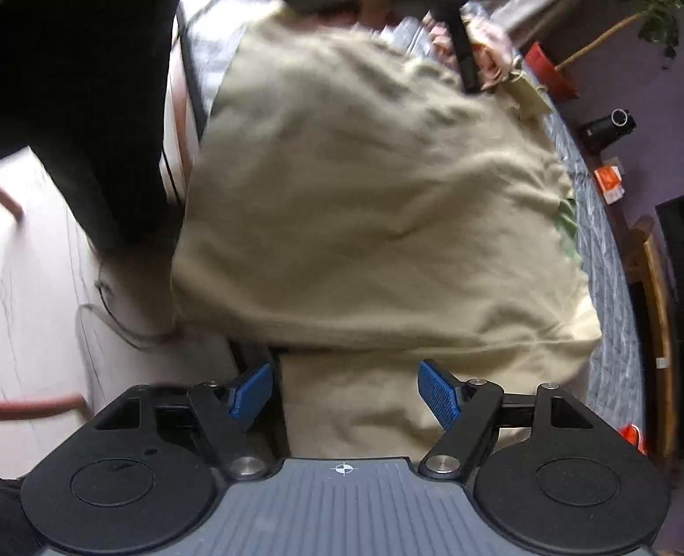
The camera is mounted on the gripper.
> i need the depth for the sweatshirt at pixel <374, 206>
9.4 inches
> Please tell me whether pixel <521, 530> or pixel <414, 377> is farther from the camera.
pixel <414, 377>
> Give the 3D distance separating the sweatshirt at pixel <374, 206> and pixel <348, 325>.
3.6 inches
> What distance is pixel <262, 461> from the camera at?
2.3 inches
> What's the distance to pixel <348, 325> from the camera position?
8.2 inches
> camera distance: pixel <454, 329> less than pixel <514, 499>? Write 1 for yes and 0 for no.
0
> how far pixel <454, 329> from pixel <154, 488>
9.0 inches
